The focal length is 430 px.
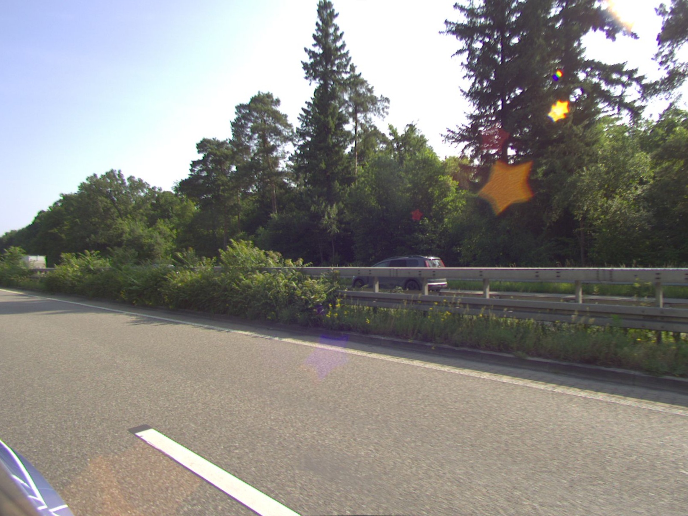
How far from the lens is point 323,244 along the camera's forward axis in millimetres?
48813

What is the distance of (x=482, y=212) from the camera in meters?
34.4

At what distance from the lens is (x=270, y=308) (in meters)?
10.5

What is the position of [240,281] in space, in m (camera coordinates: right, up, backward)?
(-2.89, -0.62, -12.23)

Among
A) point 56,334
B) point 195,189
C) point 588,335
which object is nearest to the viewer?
point 588,335

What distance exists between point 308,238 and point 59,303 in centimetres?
3287

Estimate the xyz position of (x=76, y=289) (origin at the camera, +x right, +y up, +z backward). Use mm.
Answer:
(-12674, -1447, -20997)

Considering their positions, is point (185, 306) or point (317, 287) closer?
point (317, 287)

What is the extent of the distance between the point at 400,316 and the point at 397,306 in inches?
17.0

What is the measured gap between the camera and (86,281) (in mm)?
21381

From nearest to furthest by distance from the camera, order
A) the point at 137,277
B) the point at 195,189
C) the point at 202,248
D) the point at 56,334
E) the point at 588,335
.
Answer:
the point at 588,335
the point at 56,334
the point at 137,277
the point at 195,189
the point at 202,248

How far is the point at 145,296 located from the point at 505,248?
87.8 ft

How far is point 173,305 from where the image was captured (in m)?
13.6

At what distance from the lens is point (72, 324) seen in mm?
11529

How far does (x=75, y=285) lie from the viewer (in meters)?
21.3

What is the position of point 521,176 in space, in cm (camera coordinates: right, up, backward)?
(1275, 565, -3020)

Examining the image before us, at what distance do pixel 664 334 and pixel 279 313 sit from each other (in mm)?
7475

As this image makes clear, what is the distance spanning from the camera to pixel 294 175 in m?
49.1

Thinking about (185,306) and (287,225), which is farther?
(287,225)

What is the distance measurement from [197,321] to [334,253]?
40.2 metres

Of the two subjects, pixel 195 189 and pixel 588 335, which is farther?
pixel 195 189

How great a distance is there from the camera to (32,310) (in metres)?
15.5

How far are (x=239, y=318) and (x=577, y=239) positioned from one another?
30.2 m
